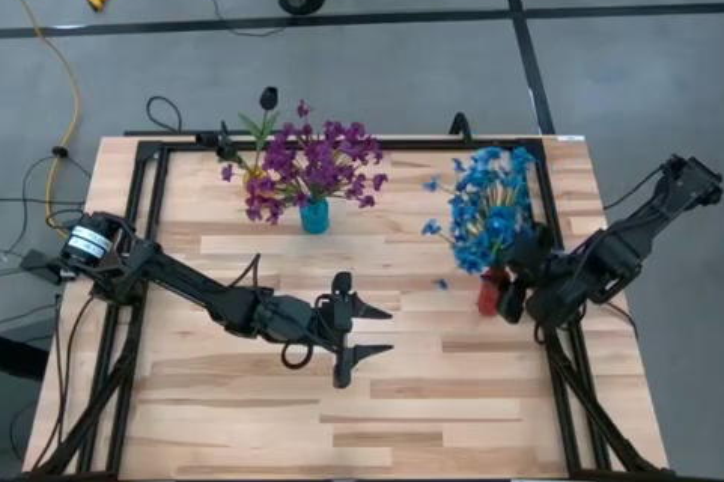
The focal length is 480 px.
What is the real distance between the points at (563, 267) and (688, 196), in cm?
20.1
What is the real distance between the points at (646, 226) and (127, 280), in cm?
86.9
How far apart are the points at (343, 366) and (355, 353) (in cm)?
3.0
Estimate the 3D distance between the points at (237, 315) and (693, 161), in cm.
77.5
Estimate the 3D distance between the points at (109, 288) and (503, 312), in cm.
69.7
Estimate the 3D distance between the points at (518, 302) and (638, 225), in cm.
21.2
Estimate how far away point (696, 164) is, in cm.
77.4
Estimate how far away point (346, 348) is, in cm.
76.2
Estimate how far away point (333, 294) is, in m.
0.75
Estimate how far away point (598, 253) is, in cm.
67.0
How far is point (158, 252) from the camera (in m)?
0.68
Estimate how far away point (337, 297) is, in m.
0.74
